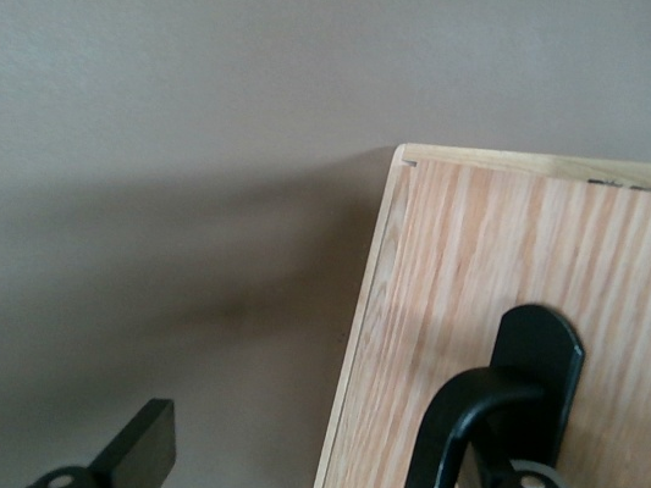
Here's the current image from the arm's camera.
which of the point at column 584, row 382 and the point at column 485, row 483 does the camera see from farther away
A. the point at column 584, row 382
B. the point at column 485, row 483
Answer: A. the point at column 584, row 382
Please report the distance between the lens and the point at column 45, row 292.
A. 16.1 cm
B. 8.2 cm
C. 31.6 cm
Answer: C. 31.6 cm
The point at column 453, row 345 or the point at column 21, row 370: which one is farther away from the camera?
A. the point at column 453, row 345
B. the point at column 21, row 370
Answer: B. the point at column 21, row 370
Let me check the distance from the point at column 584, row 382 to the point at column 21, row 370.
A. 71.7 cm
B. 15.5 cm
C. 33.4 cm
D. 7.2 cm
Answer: C. 33.4 cm
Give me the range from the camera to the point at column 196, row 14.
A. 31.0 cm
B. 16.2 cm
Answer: A. 31.0 cm
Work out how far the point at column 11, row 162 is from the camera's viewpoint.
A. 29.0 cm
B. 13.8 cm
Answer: A. 29.0 cm
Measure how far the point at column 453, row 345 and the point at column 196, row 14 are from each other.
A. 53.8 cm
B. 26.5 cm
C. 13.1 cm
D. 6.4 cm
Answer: B. 26.5 cm
